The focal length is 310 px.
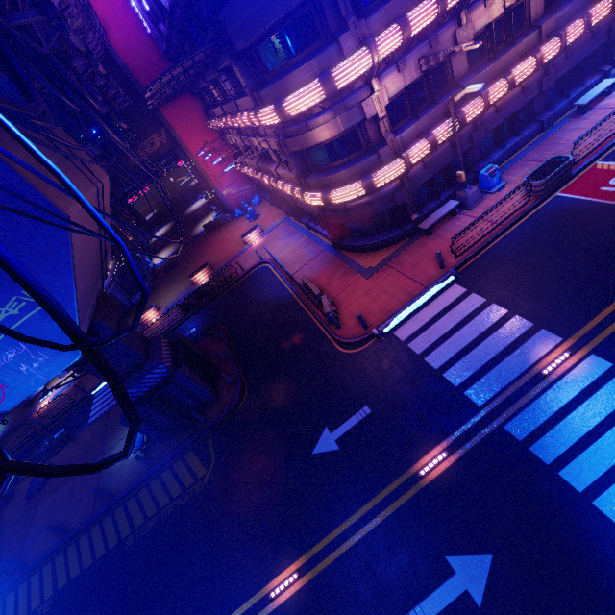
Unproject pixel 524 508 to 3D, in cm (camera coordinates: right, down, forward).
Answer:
(592, 550, 841)

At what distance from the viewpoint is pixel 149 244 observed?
49.3 meters

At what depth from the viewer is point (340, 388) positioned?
13.9 metres

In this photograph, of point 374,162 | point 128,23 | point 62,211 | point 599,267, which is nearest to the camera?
point 62,211

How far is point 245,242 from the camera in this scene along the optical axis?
29203 mm

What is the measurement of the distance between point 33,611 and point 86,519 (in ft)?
11.9

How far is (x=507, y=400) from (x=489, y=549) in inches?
172

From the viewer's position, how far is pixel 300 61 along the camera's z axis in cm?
1302

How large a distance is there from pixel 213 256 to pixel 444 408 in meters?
27.0

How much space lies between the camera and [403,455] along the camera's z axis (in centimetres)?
1077

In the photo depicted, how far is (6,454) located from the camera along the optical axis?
2.11 meters

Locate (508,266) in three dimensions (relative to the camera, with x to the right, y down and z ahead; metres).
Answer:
(9.01, -1.83, 13.77)

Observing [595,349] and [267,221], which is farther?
[267,221]

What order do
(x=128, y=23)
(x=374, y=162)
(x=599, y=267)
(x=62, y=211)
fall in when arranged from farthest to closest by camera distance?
(x=128, y=23) → (x=374, y=162) → (x=599, y=267) → (x=62, y=211)

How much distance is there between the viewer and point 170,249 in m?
41.5

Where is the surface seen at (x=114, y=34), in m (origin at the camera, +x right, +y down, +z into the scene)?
(-16.39, -23.25, 26.16)

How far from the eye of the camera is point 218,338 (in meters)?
20.5

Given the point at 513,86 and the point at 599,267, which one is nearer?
the point at 599,267

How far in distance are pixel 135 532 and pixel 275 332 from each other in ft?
38.0

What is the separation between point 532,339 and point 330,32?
14.3 m

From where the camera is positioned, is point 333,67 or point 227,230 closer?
point 333,67

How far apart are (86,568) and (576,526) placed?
19.2 metres

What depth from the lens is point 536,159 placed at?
1727 centimetres
